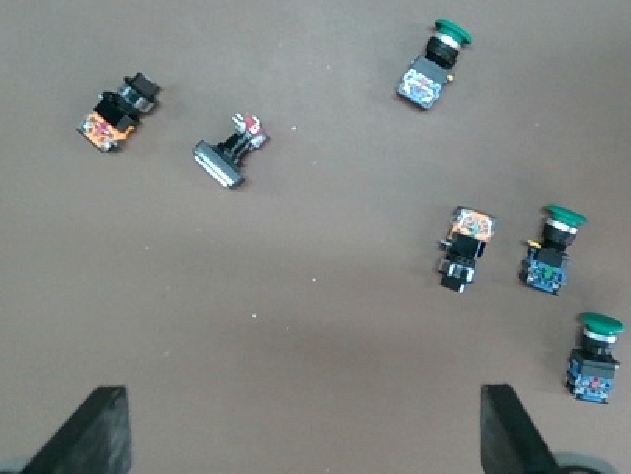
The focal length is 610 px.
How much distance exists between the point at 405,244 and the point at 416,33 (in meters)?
0.199

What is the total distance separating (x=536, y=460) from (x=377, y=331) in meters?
0.477

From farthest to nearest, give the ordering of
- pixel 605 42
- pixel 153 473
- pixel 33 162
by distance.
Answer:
pixel 153 473
pixel 33 162
pixel 605 42

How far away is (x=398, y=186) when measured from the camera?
570 millimetres

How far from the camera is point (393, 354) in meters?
0.593

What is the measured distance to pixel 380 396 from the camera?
0.600m

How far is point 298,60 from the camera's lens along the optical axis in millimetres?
558

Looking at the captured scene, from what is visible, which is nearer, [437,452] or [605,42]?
[605,42]

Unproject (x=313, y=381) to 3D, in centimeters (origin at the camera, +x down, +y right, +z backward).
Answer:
(13.9, -0.1, -60.1)

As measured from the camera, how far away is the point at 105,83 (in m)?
0.571

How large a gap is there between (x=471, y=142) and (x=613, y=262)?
0.180m

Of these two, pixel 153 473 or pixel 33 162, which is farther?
pixel 153 473

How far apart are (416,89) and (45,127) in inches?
13.90

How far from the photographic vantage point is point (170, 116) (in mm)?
572

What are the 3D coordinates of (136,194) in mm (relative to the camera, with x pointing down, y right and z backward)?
(-42, -171, -585)

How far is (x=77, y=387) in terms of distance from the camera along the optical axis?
0.615 metres

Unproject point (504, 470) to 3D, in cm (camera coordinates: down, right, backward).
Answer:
(4.9, 4.0, -13.0)

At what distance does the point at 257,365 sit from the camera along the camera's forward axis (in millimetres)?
602

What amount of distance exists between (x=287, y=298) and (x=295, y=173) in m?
0.120

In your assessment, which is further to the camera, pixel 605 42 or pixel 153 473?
pixel 153 473

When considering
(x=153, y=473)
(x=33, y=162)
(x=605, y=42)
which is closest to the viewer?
(x=605, y=42)

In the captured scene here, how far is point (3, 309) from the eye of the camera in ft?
1.995

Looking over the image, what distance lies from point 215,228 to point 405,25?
26.3cm
